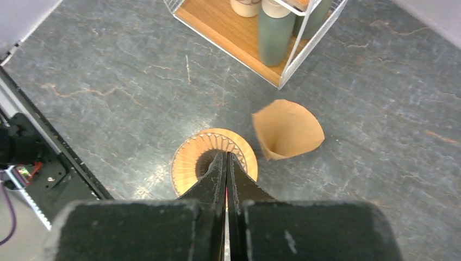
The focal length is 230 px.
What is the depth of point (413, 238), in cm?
42.1
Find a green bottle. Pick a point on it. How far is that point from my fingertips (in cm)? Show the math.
Where the fingertips would meet: at (226, 158), depth ≈ 14.9 cm
Green bottle: at (275, 17), depth ≈ 34.3 cm
Ahead = object depth - fingertip depth = 34.3 - 14.9 = 19.4 cm
Right of the fingertips ≈ 7.0 cm
Down from the fingertips ≈ -18.5 cm
Distance = √(ahead² + right² + down²) = √(19.4² + 7.0² + (-18.5)²) = 27.7 cm
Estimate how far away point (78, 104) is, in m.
0.539
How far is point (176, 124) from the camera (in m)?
0.503
